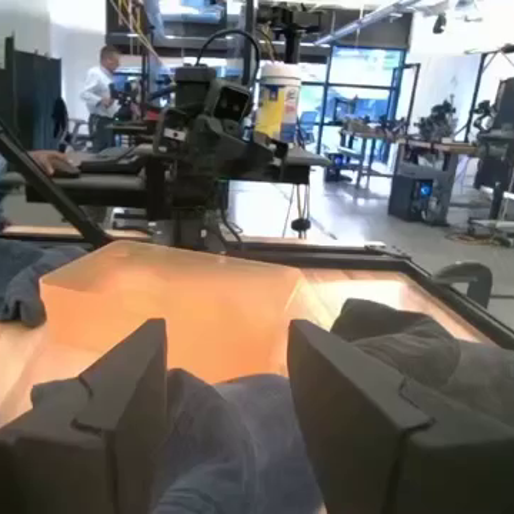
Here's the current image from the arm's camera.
1. The dark grey hat at (489, 377) right of the gripper? (yes/no)
yes
2. how far do I still have to push forward to be even with the dark grey hat at (489, 377)
In metres, please. Digits only.
0.25
3. need the TCP aimed at the dark grey hat at (489, 377), camera frame up or down?
down
